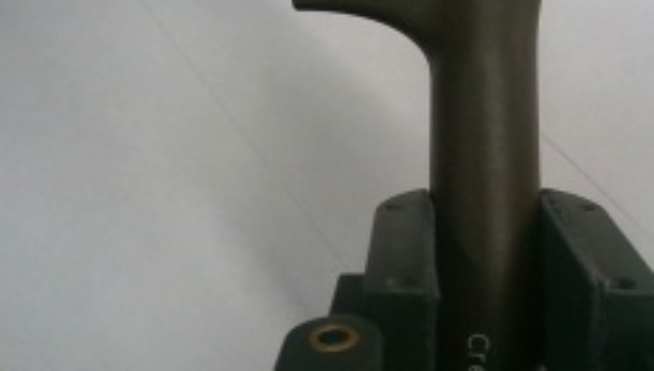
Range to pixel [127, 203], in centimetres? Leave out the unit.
23.5

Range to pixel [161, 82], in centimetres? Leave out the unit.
26.5

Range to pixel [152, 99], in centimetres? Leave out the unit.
26.1

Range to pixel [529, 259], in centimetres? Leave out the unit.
8.6

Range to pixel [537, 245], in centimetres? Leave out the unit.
8.7

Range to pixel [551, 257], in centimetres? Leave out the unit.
8.3

